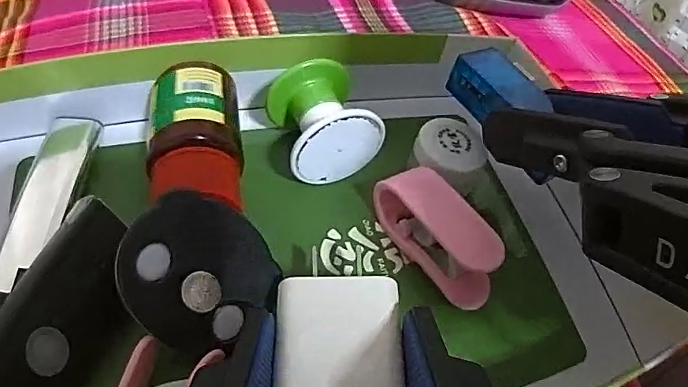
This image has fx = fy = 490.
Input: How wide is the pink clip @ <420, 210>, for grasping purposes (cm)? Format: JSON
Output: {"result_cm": 2.5}
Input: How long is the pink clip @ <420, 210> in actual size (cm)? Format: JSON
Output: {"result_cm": 4.7}
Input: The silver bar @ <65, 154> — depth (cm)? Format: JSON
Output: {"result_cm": 15.0}
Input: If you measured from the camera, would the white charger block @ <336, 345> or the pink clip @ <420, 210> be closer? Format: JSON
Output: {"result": "white charger block"}
